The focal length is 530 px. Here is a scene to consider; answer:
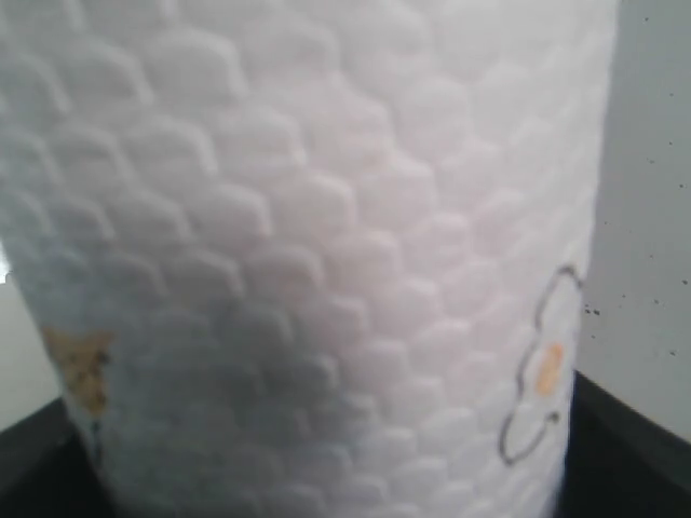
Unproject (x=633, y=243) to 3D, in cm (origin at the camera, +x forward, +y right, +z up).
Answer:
(48.3, 26.0, -0.7)

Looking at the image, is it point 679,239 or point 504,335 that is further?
point 679,239

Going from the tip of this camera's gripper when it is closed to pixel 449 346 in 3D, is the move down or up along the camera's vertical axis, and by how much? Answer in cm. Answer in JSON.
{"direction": "up", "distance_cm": 2.0}

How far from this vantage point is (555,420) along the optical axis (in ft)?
0.23

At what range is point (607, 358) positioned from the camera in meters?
0.54

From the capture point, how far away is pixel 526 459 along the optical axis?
0.07m

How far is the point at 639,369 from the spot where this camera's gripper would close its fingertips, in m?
0.50

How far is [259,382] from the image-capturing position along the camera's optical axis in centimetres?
5.6

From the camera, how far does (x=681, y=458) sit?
0.07 meters

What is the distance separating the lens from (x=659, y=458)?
0.07 metres

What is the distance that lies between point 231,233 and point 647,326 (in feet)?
1.77

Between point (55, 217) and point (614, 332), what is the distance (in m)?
0.56

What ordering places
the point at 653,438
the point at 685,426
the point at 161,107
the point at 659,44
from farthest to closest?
the point at 685,426 > the point at 659,44 > the point at 653,438 > the point at 161,107

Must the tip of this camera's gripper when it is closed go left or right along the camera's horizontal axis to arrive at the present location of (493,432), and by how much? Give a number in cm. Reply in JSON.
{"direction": "right", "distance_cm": 1.8}

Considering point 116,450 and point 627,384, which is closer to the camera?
point 116,450

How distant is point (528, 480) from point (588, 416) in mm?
13

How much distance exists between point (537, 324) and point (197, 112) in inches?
1.73

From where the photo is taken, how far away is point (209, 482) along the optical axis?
0.201 feet

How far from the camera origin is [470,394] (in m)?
0.06

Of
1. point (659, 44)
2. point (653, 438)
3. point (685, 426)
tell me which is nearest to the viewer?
point (653, 438)

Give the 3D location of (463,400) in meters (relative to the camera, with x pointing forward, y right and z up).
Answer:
(0.060, 0.013, -0.019)

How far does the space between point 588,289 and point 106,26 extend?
56.2 centimetres

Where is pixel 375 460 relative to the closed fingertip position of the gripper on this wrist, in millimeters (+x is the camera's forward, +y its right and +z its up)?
(-60, 4, 7)

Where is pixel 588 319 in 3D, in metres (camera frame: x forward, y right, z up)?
(0.546, 0.249, -0.085)

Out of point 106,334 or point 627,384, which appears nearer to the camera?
point 106,334

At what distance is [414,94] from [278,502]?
0.148 feet

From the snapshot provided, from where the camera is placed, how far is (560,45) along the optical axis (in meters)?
0.05
